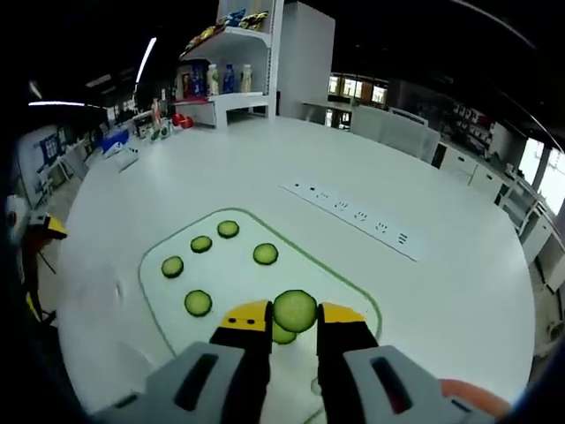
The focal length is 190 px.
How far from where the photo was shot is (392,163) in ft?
1.828

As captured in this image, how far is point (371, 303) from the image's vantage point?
0.186m

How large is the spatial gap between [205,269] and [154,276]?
78 mm

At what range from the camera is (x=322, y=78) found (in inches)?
112.60

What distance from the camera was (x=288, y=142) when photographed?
62.5 cm

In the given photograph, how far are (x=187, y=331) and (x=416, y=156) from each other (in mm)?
977

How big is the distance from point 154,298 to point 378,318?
0.873ft

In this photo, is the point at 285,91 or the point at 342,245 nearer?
the point at 342,245

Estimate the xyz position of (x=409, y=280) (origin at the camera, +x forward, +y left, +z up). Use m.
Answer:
(0.213, -0.164, -0.096)

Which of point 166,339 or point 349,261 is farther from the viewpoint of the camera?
point 349,261

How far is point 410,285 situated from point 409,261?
0.045m

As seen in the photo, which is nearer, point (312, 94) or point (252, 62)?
point (252, 62)

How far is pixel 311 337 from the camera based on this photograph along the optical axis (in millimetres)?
155

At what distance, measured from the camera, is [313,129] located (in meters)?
0.820

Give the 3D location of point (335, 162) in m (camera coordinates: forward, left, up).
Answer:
(0.506, -0.119, 0.144)

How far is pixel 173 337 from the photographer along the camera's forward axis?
0.132 meters

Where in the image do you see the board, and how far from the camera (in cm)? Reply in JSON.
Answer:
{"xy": [168, 291], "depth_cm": 17.3}

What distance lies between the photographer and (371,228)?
29.5 centimetres

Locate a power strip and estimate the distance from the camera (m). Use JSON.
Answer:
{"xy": [353, 215], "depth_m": 0.320}
